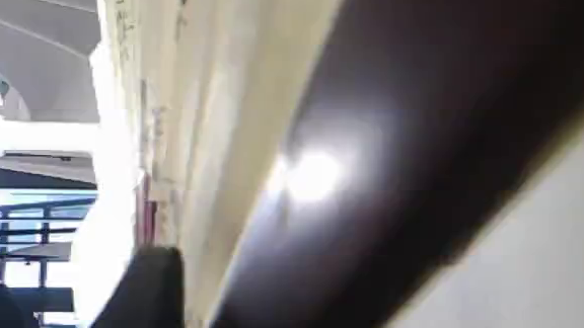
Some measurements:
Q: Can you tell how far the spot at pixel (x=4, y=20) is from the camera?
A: about 2.10 meters
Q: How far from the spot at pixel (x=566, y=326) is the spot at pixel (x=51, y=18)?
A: about 1.82 meters
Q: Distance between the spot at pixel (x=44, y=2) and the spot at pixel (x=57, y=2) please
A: about 0.04 meters
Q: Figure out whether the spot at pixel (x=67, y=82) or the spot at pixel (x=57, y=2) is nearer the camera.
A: the spot at pixel (x=57, y=2)
